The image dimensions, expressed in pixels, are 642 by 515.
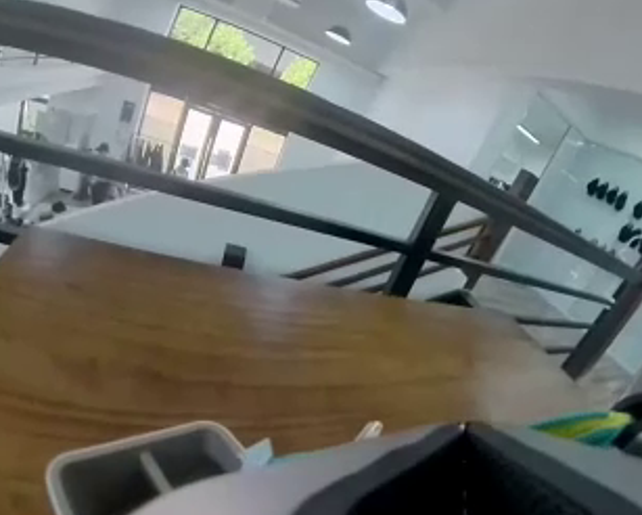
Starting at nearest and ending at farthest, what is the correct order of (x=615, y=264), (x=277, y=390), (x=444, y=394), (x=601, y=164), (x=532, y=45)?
(x=277, y=390) → (x=444, y=394) → (x=615, y=264) → (x=532, y=45) → (x=601, y=164)

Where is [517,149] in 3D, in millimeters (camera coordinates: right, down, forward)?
(2600, -1586, 3668)

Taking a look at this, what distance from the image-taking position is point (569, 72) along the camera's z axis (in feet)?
6.34

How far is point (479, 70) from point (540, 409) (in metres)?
4.02

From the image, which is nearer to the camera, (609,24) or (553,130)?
(609,24)

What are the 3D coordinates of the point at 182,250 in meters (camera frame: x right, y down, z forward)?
(-0.948, -0.052, 2.289)

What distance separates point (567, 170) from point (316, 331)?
4.91m

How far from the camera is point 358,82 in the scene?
20.230ft

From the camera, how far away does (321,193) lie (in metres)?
2.17

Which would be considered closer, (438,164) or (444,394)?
(444,394)

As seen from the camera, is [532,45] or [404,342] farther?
[532,45]

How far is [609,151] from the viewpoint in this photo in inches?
116.43

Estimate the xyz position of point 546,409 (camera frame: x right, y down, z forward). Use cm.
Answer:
(37.6, 28.0, 42.0)

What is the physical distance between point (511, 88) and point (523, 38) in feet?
1.94

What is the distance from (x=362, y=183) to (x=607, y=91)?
2126 mm

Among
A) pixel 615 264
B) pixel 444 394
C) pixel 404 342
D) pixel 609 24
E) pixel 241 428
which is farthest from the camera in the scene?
pixel 609 24

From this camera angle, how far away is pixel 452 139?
372.3 centimetres

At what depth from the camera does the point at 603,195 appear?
298.9cm

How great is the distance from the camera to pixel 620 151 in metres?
2.81

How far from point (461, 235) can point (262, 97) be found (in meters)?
2.41

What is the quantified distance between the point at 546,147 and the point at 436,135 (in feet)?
5.41

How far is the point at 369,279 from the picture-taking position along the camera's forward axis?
2577 mm

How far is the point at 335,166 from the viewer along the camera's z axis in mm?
2150
